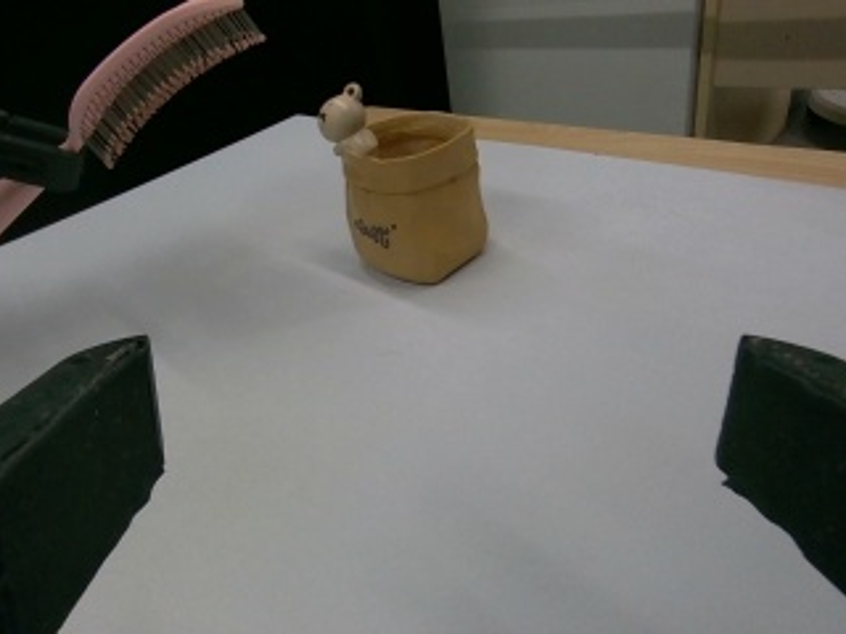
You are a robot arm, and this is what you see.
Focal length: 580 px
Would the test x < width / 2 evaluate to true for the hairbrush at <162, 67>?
yes
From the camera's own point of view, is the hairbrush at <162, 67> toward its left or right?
left
